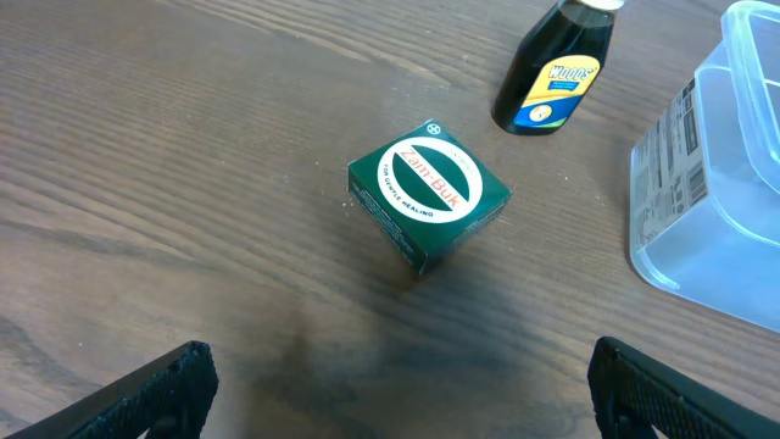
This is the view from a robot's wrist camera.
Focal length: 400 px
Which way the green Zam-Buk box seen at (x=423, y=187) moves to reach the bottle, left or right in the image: right.
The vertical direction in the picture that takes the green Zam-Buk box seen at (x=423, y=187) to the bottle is up.
